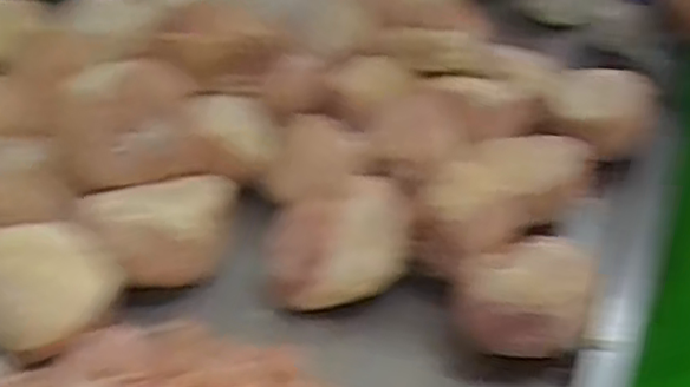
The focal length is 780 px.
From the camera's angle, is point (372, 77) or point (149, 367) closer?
point (149, 367)

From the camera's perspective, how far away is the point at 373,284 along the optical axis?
770 millimetres

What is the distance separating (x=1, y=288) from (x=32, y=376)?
81 millimetres

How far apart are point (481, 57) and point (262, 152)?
30.2 centimetres

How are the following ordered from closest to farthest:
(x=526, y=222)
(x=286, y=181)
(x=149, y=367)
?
(x=149, y=367) → (x=526, y=222) → (x=286, y=181)

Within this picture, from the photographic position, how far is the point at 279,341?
0.755m

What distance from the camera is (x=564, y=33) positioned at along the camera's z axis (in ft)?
4.026

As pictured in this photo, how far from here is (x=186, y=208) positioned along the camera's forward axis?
30.71 inches

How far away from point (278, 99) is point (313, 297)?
38.7cm

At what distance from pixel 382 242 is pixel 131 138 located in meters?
0.271

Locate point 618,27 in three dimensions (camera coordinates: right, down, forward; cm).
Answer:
(40.2, -24.4, 114.4)

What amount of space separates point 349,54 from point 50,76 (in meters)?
0.404

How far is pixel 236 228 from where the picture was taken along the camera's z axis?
772mm

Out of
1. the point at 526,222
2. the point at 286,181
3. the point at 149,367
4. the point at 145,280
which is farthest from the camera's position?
the point at 286,181

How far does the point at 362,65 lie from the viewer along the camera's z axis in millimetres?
1081

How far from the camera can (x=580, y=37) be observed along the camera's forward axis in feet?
4.020

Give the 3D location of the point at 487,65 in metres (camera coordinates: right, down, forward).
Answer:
(0.174, -0.157, 0.953)

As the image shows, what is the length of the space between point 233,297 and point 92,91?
252 mm

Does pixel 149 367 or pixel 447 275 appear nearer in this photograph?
pixel 149 367

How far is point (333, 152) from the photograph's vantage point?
0.940m

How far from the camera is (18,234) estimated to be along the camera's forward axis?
718 millimetres

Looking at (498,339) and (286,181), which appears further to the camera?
(286,181)

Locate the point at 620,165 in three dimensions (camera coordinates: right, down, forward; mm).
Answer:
(341, -34, 963)
